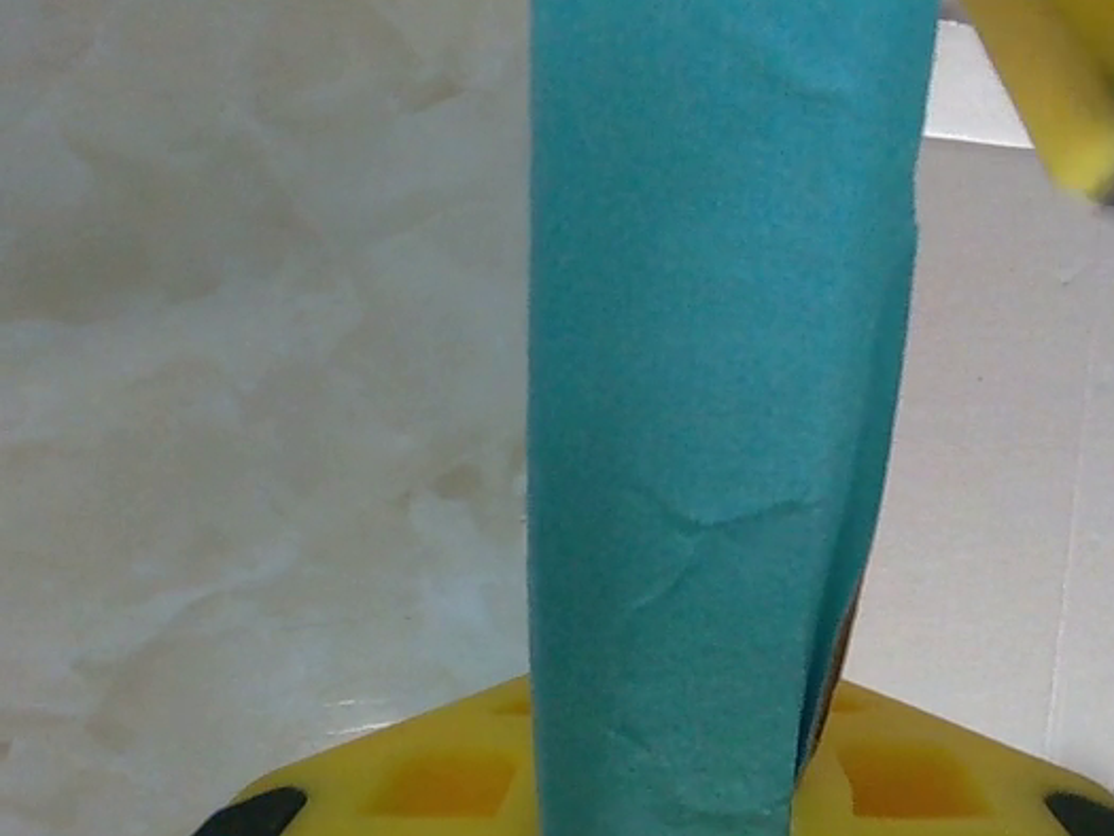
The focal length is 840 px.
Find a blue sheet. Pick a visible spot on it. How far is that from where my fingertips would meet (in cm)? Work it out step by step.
Where the fingertips would meet: pixel (672, 704), depth ≈ 9.4 cm
Blue sheet: pixel (733, 32), depth ≈ 5.0 cm
Ahead = object depth − fingertip depth = 5.0 − 9.4 = -4.4 cm
Right of the fingertips ≈ 0.3 cm
Down from the fingertips ≈ -5.6 cm
Distance = √(ahead² + right² + down²) = √((-4.4)² + 0.3² + (-5.6)²) = 7.1 cm
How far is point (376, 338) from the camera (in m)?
0.160
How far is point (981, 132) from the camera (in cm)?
20.5
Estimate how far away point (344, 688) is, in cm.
16.8
